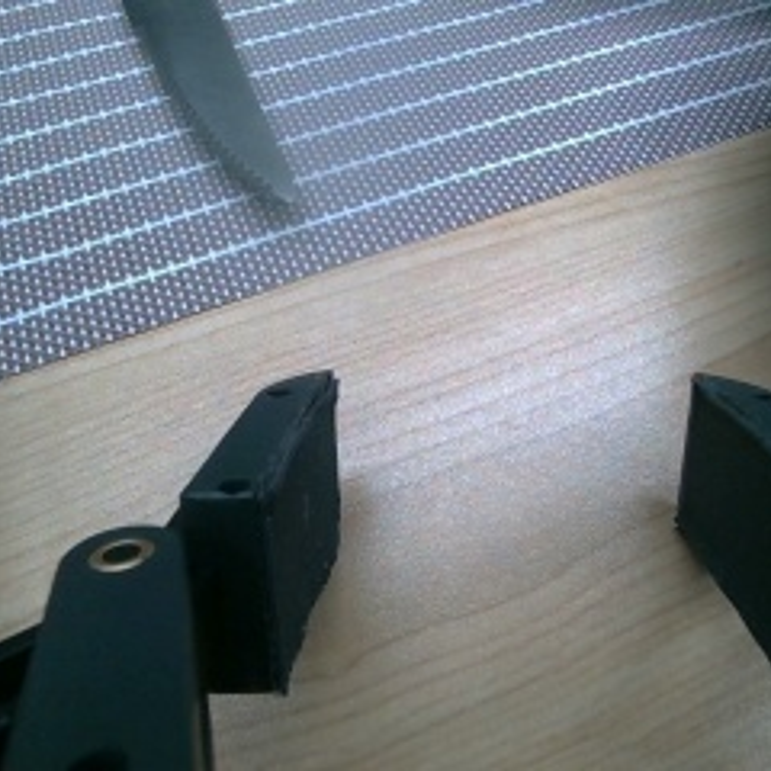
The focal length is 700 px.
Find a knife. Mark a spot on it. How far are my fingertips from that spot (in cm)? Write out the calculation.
Where the fingertips would meet: pixel (507, 400), depth ≈ 11.2 cm
Knife: pixel (210, 97), depth ≈ 15.3 cm
Ahead = object depth - fingertip depth = 15.3 - 11.2 = 4.1 cm
Right of the fingertips ≈ -6.2 cm
Down from the fingertips ≈ -6.6 cm
Straight-line distance = √(ahead² + right² + down²) = √(4.1² + (-6.2)² + (-6.6)²) = 9.9 cm
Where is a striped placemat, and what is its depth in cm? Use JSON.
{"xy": [438, 146], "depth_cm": 15.0}
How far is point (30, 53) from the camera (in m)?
0.166
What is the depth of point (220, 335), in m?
0.125
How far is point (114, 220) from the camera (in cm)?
13.9
